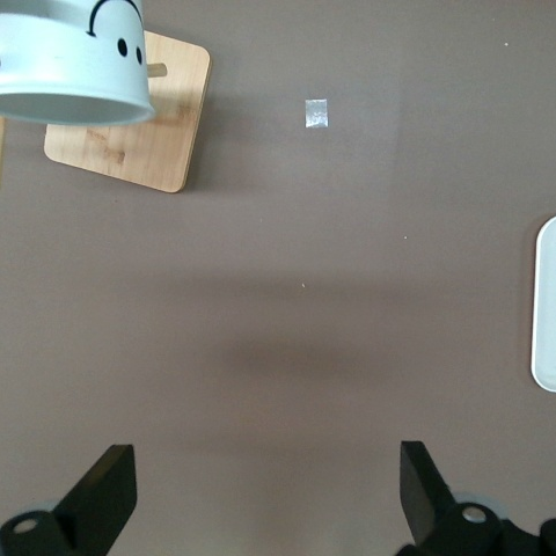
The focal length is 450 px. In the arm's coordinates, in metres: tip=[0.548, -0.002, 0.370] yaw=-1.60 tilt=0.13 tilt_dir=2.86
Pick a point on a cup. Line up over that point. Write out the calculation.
Cup: pixel (64, 58)
Spot straight below the gripper: (300, 267)
Offset right in the picture ≈ -0.106 m
Offset up in the picture ≈ 0.159 m
Picture right, in the arm's axes = (cos(yaw), sin(yaw)) = (cos(-1.60), sin(-1.60)) = (-0.029, -1.000)
Picture up, in the arm's axes = (-sin(yaw), cos(yaw)) = (1.000, -0.029)
Move = offset right × picture right + offset up × picture up = -0.106 × (-0.029, -1.000) + 0.159 × (1.000, -0.029) = (0.162, 0.101) m
Goal = tip + move = (0.548, -0.002) + (0.162, 0.101) = (0.710, 0.099) m
Length of the move = √(0.162² + 0.101²) = 0.191 m
Lined up before the move (within 0.02 m)? 0.191 ≥ 0.02, so no
